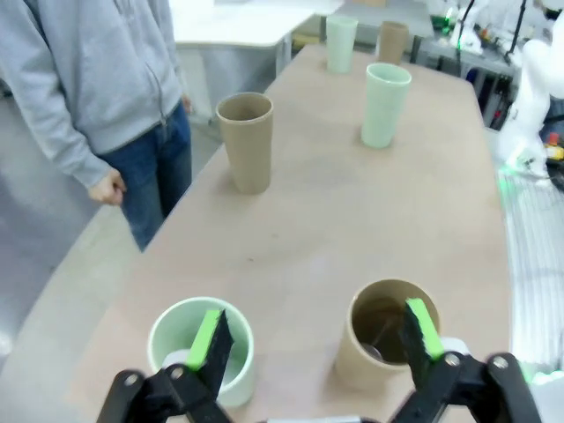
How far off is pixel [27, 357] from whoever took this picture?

112.4 cm

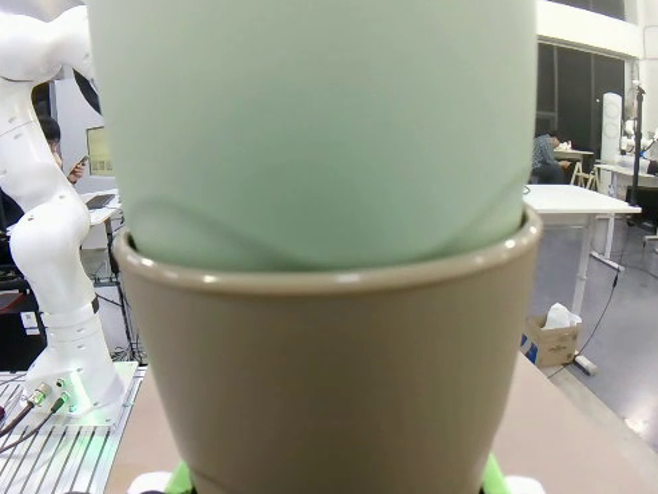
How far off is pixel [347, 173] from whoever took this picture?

6.4 cm

